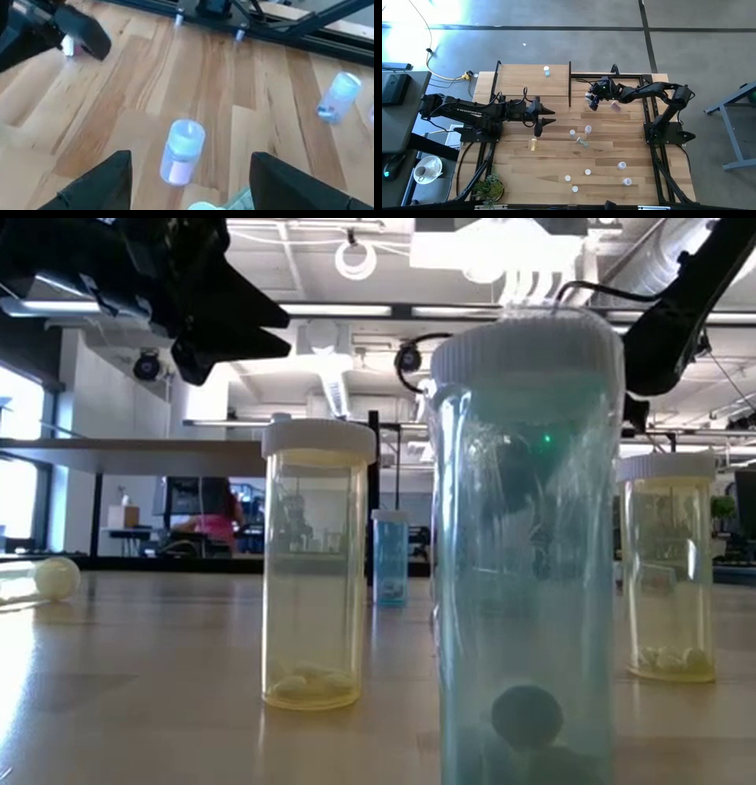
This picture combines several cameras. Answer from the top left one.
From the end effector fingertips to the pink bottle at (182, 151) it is 21.3 cm.
